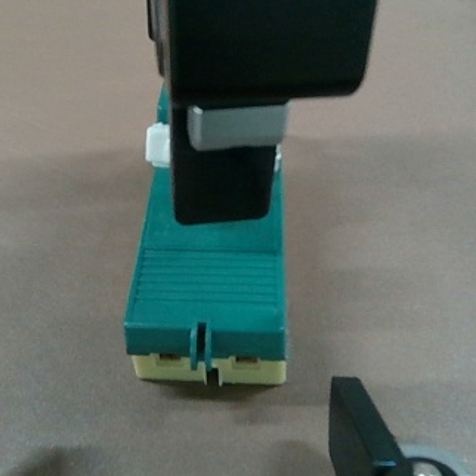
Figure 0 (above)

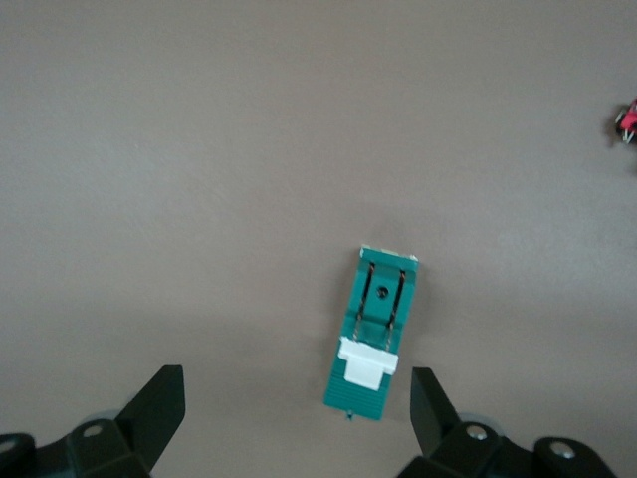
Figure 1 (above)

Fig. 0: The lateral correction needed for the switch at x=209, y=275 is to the right.
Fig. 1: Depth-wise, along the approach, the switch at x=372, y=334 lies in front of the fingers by 10 cm.
